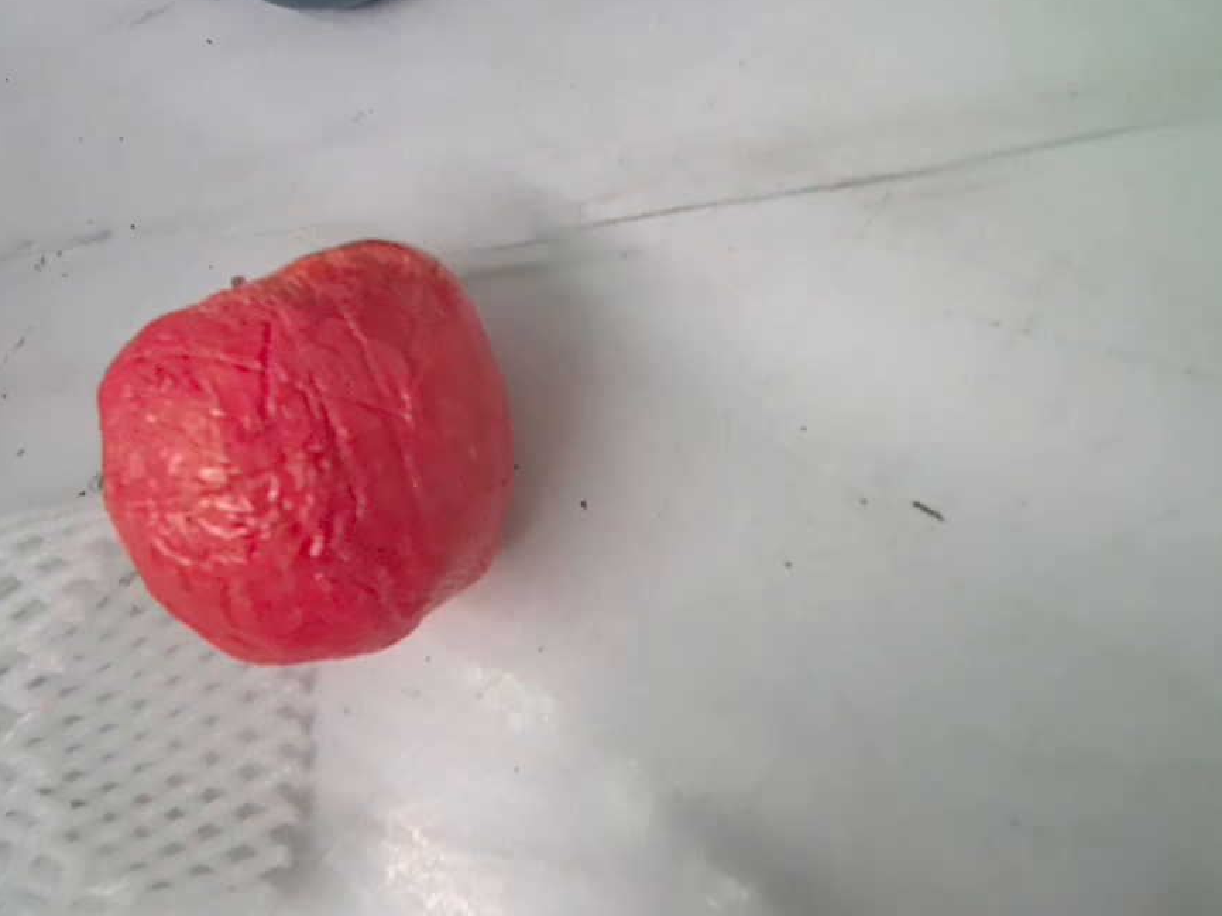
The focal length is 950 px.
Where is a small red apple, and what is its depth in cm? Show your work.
Pixel: (302, 411)
Edges: (120, 538), (504, 392)
Size in pixels = sqrt((504 - 120)^2 + (538 - 392)^2) = 411 px
Real size ≈ 5.3 cm
Depth = focal length * real size / size in pixels = 950 * 5.3 / 411 = 12.3 cm
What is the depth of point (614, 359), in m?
0.16
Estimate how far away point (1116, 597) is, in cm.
12.3
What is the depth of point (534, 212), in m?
0.17
